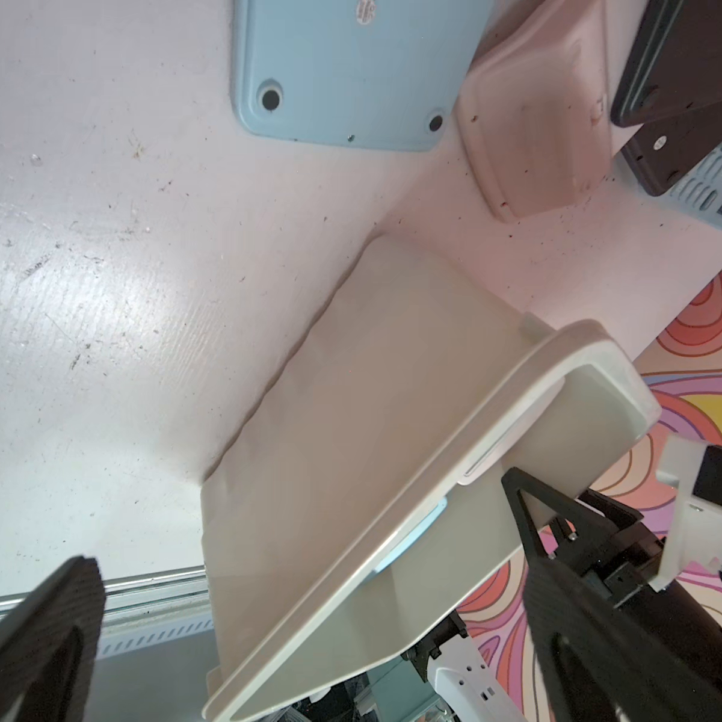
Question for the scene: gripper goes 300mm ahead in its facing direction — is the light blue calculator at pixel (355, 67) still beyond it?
no

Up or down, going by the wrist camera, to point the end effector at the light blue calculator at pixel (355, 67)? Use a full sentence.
To aim directly at the light blue calculator at pixel (355, 67), the end effector must shift, in its own camera frame, up.

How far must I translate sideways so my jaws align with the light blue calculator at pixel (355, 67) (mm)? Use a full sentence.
Seen from the wrist camera, the light blue calculator at pixel (355, 67) is offset from the fingertips by 9mm to the right.

